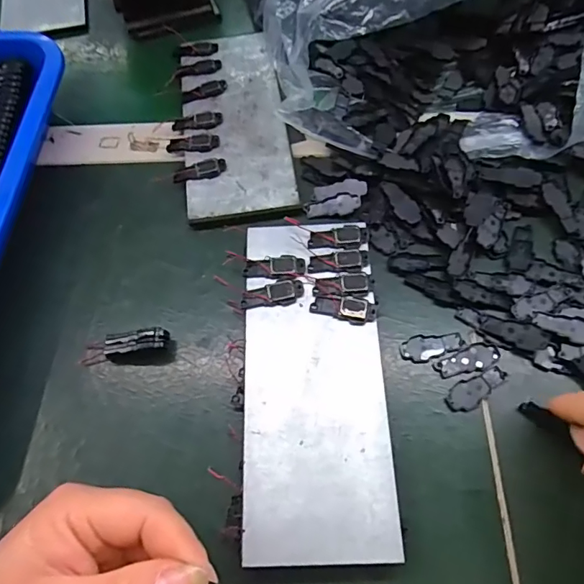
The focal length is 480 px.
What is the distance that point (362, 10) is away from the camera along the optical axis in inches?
12.13

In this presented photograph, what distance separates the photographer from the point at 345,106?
0.374 m

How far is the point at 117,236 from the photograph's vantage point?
0.340 metres

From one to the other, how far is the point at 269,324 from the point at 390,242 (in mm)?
105

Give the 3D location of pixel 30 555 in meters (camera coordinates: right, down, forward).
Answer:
(-0.099, 0.100, 0.181)

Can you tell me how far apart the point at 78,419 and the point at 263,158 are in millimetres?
218

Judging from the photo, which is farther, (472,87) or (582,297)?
(472,87)

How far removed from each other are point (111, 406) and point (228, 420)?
70 mm

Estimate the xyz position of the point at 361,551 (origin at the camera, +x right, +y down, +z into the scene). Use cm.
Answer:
(3.4, 12.7, 23.3)

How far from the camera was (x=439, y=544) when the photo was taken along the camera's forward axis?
247 millimetres

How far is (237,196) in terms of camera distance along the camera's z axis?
0.342 m

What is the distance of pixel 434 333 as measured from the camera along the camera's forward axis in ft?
0.978

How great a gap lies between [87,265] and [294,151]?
0.564 ft

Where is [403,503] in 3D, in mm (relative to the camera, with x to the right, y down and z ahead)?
(60, 113, 255)

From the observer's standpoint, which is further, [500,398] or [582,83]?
[582,83]

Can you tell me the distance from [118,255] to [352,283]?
16.5 centimetres

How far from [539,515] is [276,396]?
154 millimetres

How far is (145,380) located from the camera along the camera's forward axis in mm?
290

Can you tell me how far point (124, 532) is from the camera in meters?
0.190

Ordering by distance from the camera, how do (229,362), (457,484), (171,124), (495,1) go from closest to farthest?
(457,484) < (229,362) < (171,124) < (495,1)

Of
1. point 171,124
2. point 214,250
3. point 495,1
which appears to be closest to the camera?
point 214,250

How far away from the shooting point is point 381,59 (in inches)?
15.45

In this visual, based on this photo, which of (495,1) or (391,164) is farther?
(495,1)
